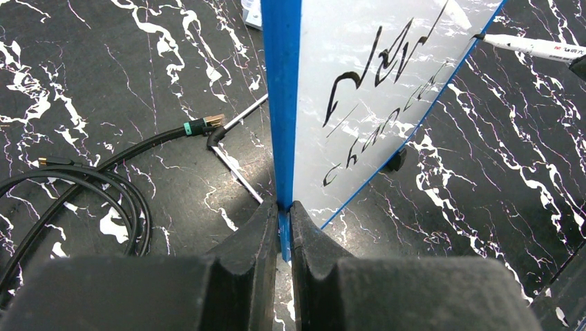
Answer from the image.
Compared with the right side of the image, does the left side show less or more of the whiteboard at (x=385, y=47)?
A. more B. less
-> B
If the camera were rotated 180 degrees about its viewing axis, would the white marker at (x=560, y=52) appear to the right of the gripper?
A. yes B. no
-> B
Would a small leftward step of the gripper, as seen by the wrist camera, shrink its side-to-side gap to the white marker at (x=560, y=52)?
A. no B. yes
-> A
